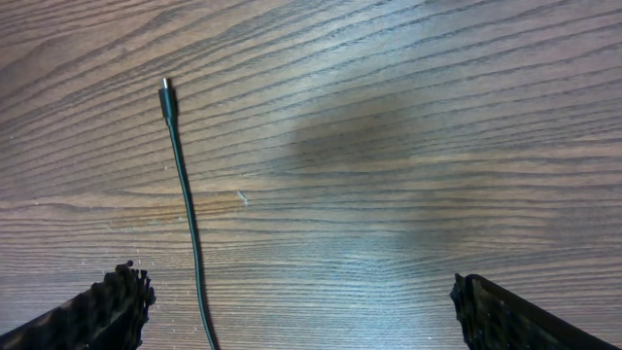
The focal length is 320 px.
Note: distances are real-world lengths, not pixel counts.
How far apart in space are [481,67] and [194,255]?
0.243m

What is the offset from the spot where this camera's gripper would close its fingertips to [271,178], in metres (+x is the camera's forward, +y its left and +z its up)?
(0.134, 0.026, 0.031)

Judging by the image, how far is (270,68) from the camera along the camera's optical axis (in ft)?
0.685

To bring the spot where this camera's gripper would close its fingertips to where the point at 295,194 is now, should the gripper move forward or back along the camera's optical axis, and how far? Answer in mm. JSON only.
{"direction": "forward", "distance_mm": 134}

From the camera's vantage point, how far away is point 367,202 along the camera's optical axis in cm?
22.1

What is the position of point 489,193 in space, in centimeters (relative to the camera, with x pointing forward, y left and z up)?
(20.5, -11.9, -1.3)

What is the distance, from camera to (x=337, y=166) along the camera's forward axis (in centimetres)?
21.8

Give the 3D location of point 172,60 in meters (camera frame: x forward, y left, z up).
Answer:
(0.219, 0.095, 0.079)

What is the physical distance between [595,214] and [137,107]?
319 mm

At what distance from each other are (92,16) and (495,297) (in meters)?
0.284

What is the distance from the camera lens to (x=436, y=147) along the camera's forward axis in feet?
0.667

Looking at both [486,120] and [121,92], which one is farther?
[121,92]

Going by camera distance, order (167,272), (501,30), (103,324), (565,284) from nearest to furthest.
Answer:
(103,324) → (501,30) → (565,284) → (167,272)

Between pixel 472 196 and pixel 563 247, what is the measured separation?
68mm

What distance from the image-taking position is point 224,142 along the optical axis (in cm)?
22.8

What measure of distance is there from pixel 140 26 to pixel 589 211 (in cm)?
32.0

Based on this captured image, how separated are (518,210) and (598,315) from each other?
9.4 cm

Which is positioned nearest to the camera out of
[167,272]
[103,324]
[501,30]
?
[103,324]

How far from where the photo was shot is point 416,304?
23.4cm

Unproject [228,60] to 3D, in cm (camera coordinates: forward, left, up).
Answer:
(21.2, 5.3, 7.6)

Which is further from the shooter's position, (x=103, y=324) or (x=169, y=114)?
(x=169, y=114)

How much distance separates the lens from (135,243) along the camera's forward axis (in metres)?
0.265

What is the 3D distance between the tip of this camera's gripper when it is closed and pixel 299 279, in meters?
0.159

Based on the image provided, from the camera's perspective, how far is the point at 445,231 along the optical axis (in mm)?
216

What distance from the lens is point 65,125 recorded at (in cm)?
24.8

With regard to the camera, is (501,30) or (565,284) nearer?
(501,30)

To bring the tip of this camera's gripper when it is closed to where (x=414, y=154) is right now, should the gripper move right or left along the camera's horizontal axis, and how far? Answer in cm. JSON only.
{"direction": "right", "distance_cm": 7.0}
